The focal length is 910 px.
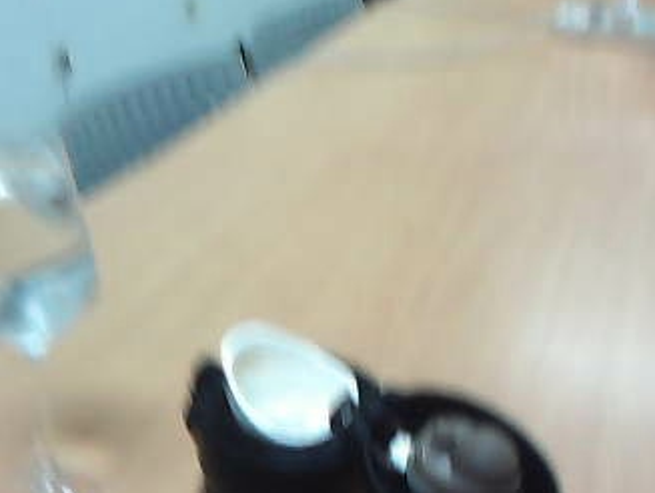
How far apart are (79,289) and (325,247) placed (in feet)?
1.329

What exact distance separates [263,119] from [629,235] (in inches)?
20.74

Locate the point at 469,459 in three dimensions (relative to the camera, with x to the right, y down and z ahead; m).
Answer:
(0.040, 0.060, 0.263)

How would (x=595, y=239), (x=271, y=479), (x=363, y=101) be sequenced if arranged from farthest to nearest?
(x=363, y=101)
(x=595, y=239)
(x=271, y=479)

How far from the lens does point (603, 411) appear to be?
63.7 centimetres

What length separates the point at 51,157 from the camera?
469mm

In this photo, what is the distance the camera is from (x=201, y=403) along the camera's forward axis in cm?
29.0

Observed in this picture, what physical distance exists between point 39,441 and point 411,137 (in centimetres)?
68.1

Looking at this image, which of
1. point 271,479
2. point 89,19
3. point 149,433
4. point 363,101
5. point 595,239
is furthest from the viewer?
point 89,19

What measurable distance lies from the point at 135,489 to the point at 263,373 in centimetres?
30.2

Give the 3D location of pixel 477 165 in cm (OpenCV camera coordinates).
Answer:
(17.4, -9.5, 105.9)

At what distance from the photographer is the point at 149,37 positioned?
350.3cm

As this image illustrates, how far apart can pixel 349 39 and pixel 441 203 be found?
0.758 metres

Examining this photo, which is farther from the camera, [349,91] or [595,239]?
[349,91]

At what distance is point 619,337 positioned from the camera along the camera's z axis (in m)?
0.721

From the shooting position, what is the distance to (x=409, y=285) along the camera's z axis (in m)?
0.800

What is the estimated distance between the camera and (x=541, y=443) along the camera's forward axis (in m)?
0.605

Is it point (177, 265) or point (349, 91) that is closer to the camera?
point (177, 265)

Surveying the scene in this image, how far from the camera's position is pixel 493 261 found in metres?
0.840

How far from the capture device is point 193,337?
0.721m

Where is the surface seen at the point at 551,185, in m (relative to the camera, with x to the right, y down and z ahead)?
(0.246, -0.068, 1.007)

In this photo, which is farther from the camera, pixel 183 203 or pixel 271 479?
pixel 183 203

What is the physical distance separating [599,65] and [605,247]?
690mm
